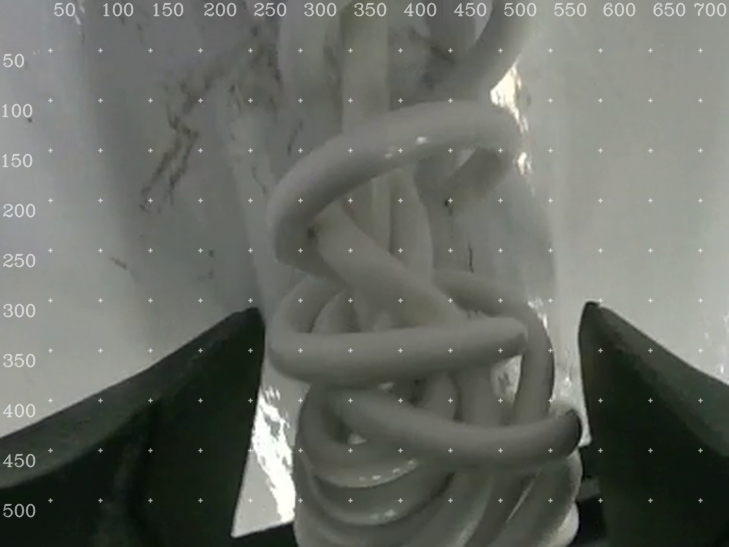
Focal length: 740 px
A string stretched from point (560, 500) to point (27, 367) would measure 10.7 centimetres.
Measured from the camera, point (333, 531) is 13.4 centimetres away.
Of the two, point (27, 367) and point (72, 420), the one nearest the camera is point (72, 420).
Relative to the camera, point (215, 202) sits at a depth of 14.1 centimetres.
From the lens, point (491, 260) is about 15.5 centimetres away.
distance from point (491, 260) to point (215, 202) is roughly 5.8 centimetres
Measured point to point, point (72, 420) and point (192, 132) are 5.8 centimetres apart.
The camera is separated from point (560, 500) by 12.8 centimetres.
